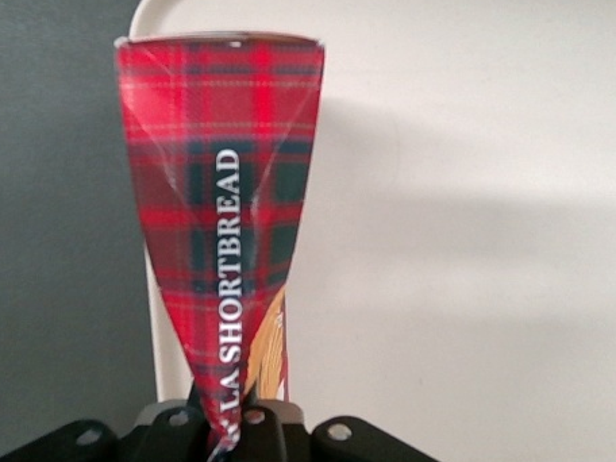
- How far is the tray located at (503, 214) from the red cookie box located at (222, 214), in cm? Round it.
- The 3D distance between the tray located at (503, 214) and the red cookie box located at (222, 214) comes to 20 cm.
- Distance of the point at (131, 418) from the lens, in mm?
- From where the picture was taken, the point at (131, 418) is about 270 mm away.
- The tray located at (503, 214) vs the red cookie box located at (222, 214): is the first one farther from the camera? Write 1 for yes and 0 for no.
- 1
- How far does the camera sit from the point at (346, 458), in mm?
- The camera is separated from the point at (346, 458) by 104 mm.
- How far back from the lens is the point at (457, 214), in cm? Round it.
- The estimated depth of the point at (457, 214) from the camera is 26 cm.
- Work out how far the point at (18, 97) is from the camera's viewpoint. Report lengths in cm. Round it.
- From the lens, the point at (18, 97) is about 23 cm away.
